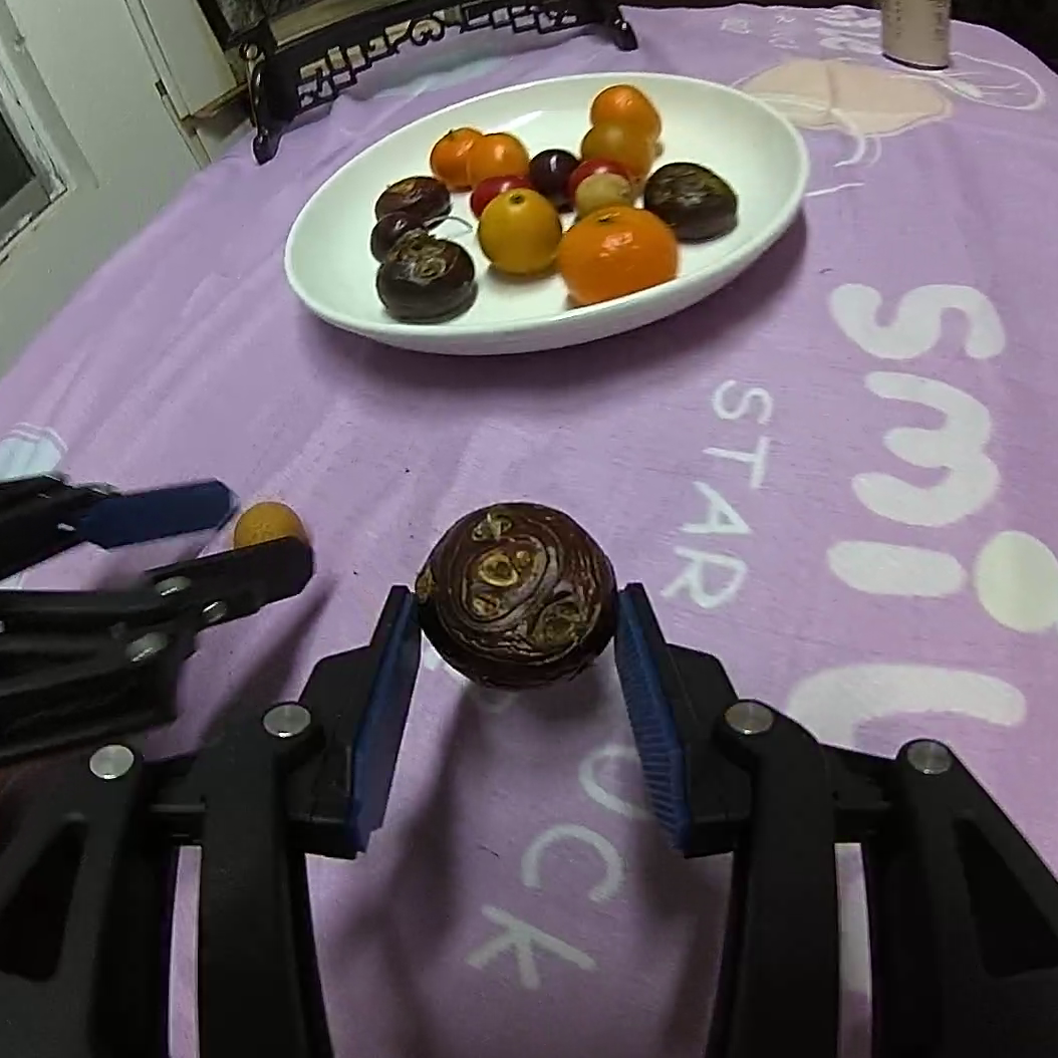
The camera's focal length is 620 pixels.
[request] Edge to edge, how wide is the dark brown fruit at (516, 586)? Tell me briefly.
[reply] 1.5 inches wide.
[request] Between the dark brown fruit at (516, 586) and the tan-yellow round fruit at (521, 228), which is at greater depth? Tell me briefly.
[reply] The tan-yellow round fruit is further away.
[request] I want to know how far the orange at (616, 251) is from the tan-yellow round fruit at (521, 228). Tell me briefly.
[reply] I'd say 1.9 inches.
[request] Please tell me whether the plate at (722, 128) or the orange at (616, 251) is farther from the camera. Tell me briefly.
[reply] The plate, it's more distant.
